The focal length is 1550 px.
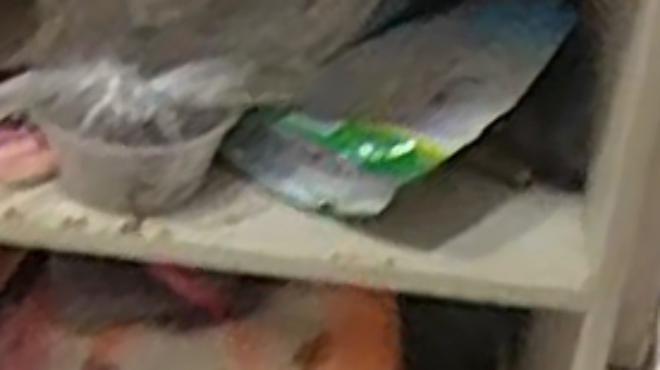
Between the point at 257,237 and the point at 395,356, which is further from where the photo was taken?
the point at 395,356

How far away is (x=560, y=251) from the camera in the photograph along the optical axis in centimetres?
108.4

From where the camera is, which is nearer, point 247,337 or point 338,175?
point 338,175

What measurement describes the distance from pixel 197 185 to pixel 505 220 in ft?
0.707

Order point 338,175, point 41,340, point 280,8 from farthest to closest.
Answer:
point 41,340 > point 280,8 > point 338,175

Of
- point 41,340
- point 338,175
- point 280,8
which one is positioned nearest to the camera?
point 338,175

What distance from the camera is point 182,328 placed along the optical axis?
129.1 centimetres

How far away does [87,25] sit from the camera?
1.181m

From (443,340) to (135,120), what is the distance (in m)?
0.443

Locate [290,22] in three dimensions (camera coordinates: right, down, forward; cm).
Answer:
(-3.0, -12.3, 116.2)

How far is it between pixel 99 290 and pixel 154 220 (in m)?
0.260

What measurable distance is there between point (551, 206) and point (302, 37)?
8.96 inches

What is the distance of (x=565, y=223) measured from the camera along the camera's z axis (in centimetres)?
109.1

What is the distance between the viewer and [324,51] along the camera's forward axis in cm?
117.5

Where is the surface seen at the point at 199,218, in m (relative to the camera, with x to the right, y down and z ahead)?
(-0.089, 0.023, 1.054)

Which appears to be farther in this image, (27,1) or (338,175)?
(27,1)

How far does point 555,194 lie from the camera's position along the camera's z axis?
1.101 meters

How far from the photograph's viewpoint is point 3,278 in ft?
4.146

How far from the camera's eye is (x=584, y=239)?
1.078 meters

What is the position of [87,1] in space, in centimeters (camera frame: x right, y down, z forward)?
(-18.8, -14.3, 118.7)

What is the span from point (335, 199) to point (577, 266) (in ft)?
0.583

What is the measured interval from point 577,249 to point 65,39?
0.413 m

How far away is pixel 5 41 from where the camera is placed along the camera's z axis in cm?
127.4
